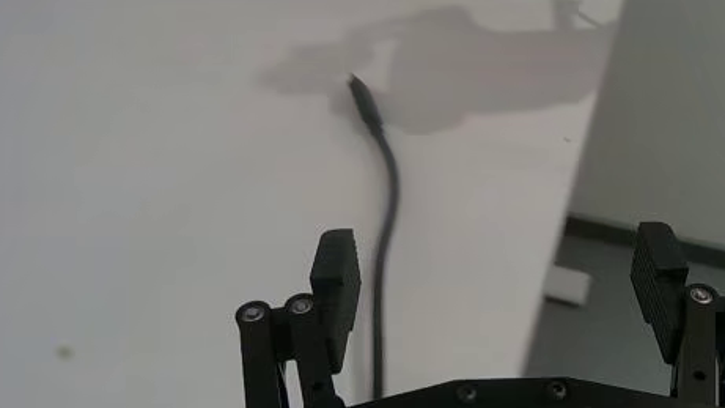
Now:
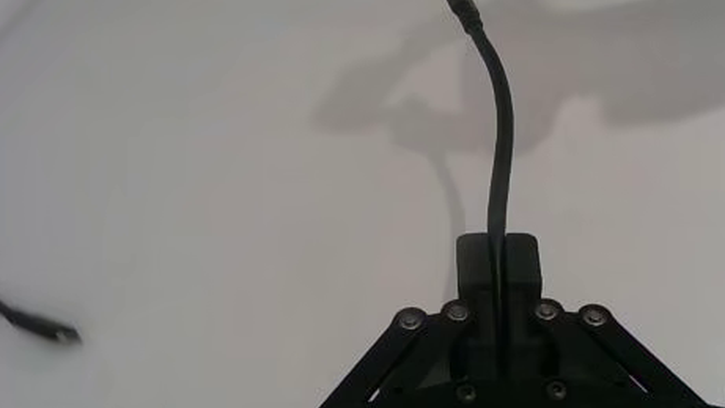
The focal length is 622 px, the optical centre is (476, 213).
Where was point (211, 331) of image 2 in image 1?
[101, 239]
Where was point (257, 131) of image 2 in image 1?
[164, 76]
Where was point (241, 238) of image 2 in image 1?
[139, 163]
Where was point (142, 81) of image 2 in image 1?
[47, 17]
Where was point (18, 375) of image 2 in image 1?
out of view
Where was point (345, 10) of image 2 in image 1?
out of view
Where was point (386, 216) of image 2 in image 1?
[280, 158]
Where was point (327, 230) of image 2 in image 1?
[225, 164]
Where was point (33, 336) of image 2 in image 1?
out of view
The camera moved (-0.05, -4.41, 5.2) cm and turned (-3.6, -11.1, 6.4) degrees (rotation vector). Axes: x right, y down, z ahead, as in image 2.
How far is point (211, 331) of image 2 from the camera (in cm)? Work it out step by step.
Same point in image 1: (101, 239)
Lens distortion: small
With the camera's turn undone = (101, 239) rotated by (3.6, 11.1, -6.4) degrees = (253, 231)
Parallax in y = 231 - 331 = -100 px
Pixels from centre = 231 - 213 = 18 px
Depth = (focal length * move down - pixels from centre * move ahead) / parallax = (622 * (-4.41) - 18 * 5.2) / (-100) = (-2743.02 - 93.6) / (-100) = -2836.62 / (-100) = 28.4 cm
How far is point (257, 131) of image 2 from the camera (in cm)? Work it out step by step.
Same point in image 1: (164, 76)
Lens distortion: small
With the camera's turn undone = (164, 76) rotated by (3.6, 11.1, -6.4) degrees = (286, 74)
Parallax in y = 74 - 131 = -57 px
Pixels from centre = 74 - 213 = -139 px
Depth = (focal length * move down - pixels from centre * move ahead) / parallax = (622 * (-4.41) - (-139) * 5.2) / (-57) = (-2743.02 - (-722.8)) / (-57) = -2020.22 / (-57) = 35.4 cm
